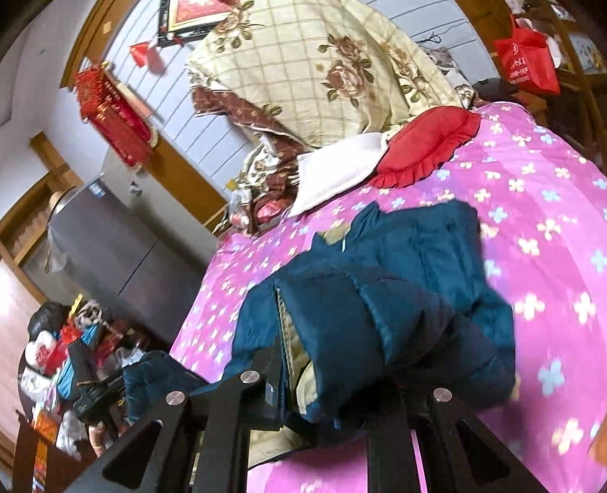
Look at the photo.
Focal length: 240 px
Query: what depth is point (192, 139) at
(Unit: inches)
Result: I'd say 51.2 inches.
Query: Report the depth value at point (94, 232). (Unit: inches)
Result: 44.5 inches, roughly.
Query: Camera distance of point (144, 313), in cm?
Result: 126.1 centimeters from the camera.
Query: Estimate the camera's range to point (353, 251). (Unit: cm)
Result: Depth: 41.4 centimeters.
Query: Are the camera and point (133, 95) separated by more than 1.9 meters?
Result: No
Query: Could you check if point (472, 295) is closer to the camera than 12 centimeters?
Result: No
